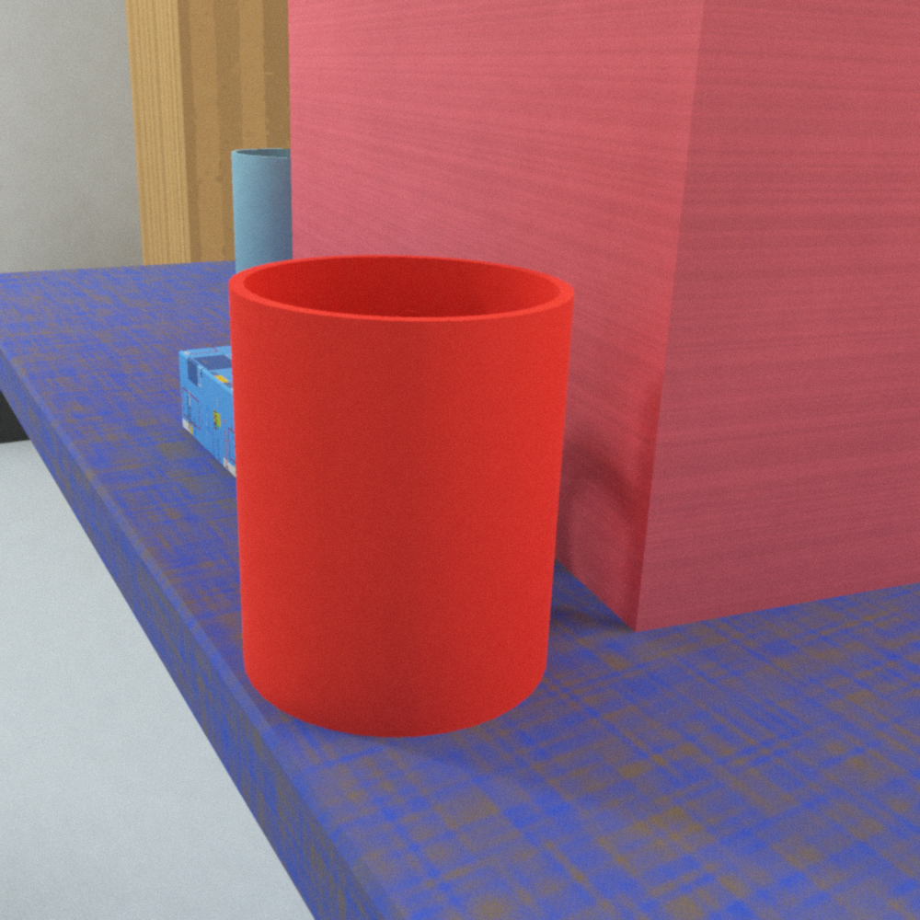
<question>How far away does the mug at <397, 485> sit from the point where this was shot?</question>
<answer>about 20.0cm</answer>
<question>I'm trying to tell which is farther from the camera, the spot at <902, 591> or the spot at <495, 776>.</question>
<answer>the spot at <902, 591></answer>
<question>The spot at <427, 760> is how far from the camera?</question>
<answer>about 21.2cm</answer>
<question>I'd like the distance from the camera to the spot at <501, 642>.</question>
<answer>about 22.1cm</answer>
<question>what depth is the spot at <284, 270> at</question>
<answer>about 24.0cm</answer>
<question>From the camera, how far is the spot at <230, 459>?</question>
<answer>about 35.5cm</answer>
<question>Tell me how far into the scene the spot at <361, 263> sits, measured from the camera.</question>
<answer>about 25.2cm</answer>
